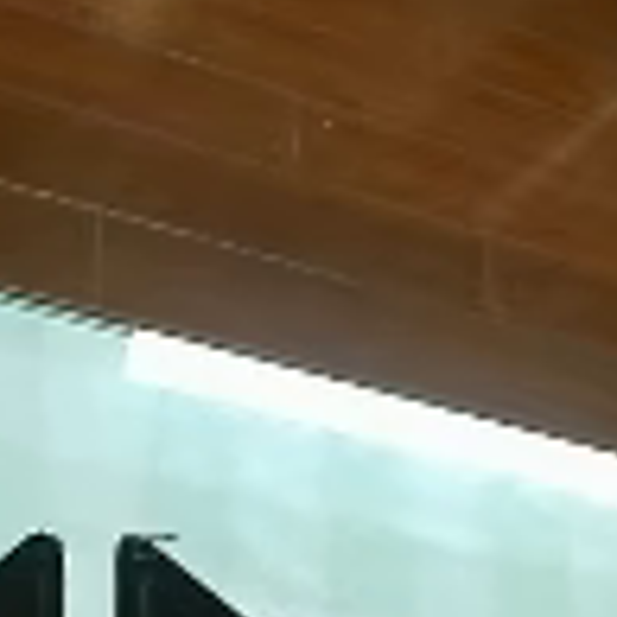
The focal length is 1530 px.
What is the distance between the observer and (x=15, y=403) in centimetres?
53.8

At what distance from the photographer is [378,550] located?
0.594 meters

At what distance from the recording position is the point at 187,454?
0.568 metres

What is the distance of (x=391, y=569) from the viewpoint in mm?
592

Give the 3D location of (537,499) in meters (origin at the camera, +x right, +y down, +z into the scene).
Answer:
(0.095, 0.080, 0.652)

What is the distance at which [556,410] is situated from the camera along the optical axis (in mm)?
696

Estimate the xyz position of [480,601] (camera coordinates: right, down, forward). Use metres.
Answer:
(0.067, 0.115, 0.608)

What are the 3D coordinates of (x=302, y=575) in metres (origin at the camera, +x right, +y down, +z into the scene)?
(-0.002, 0.099, 0.568)

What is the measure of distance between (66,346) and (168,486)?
0.211ft

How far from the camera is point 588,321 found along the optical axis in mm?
737

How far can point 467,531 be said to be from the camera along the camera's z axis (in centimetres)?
62.3

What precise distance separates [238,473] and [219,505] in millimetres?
17

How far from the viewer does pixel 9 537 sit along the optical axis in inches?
20.09

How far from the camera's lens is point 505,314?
70.9 centimetres
